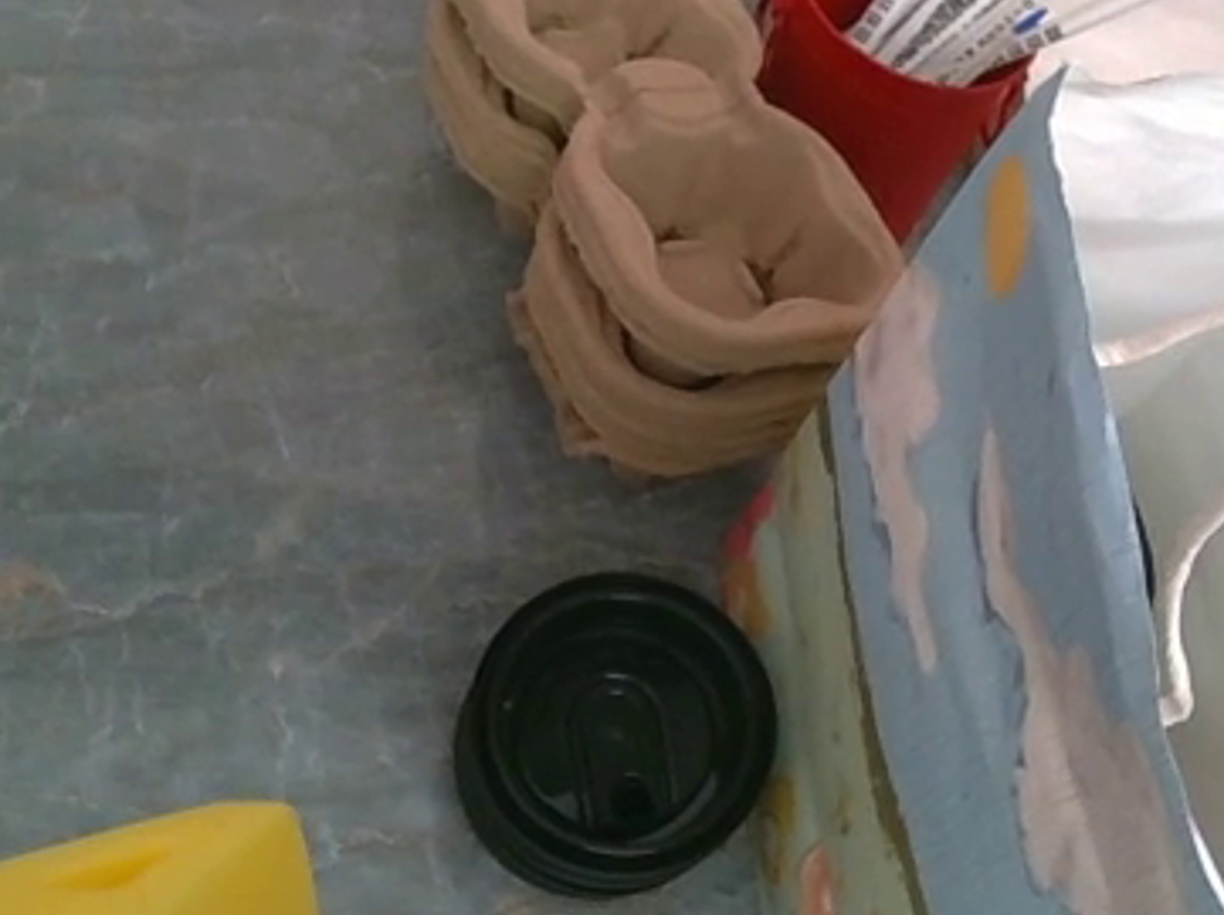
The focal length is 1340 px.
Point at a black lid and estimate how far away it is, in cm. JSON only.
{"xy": [612, 747], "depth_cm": 39.9}
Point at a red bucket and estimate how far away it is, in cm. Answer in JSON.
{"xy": [906, 133], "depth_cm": 50.2}
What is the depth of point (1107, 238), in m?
0.34
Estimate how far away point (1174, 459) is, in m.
0.41
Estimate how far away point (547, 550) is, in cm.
46.6
